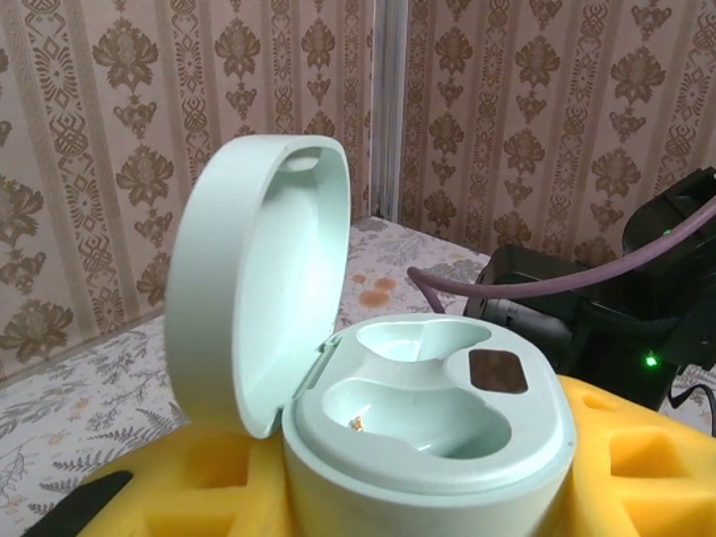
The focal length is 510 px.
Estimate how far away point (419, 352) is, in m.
0.097
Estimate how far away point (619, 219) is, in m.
0.739
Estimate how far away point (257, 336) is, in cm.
7.6
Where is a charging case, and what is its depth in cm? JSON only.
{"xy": [427, 424], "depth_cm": 7.1}
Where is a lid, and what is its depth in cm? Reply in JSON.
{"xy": [257, 274], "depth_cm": 7.9}
